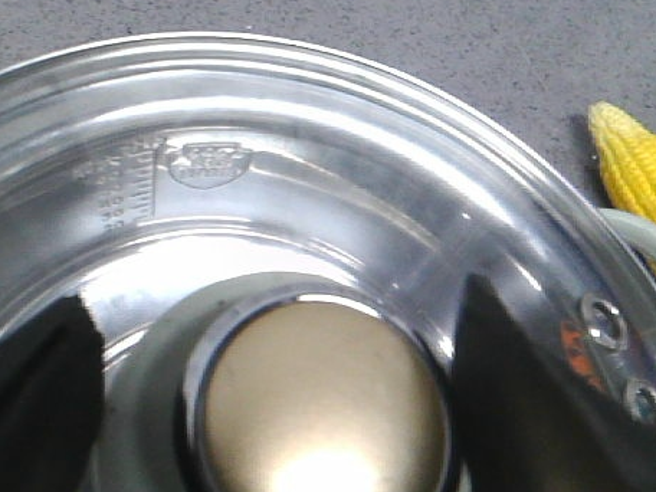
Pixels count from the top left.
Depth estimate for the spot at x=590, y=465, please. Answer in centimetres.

about 8.2 centimetres

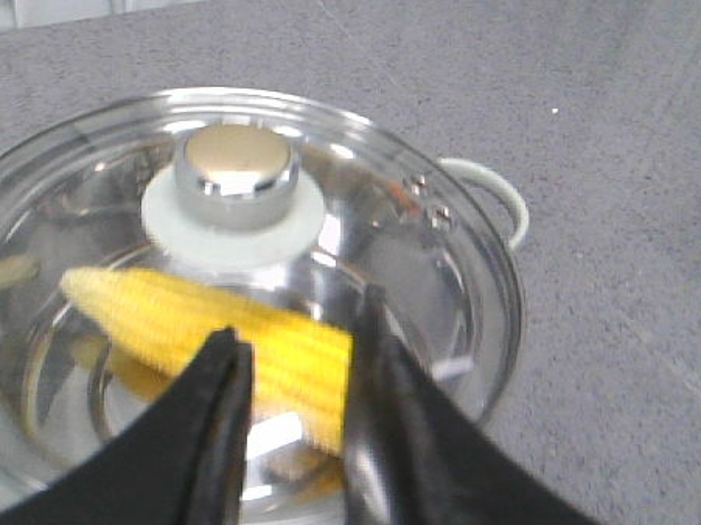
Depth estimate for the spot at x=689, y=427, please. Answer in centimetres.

about 45.8 centimetres

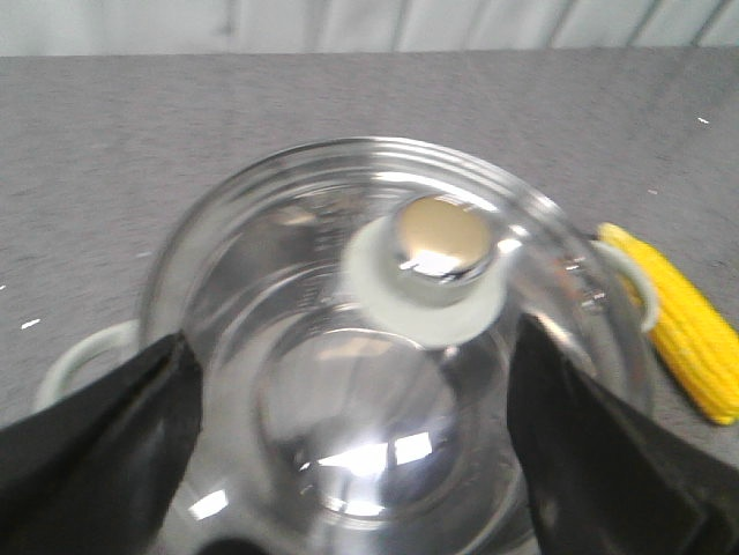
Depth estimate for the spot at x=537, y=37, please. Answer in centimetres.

about 73.5 centimetres

